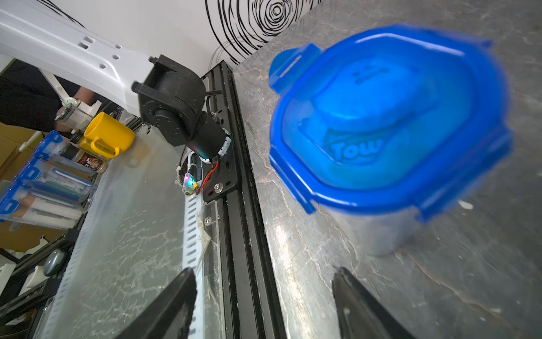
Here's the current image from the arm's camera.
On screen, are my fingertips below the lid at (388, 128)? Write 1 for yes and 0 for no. 1
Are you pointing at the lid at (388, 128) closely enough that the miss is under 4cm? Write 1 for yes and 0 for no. 0
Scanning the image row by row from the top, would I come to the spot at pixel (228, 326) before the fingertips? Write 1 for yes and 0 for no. 0
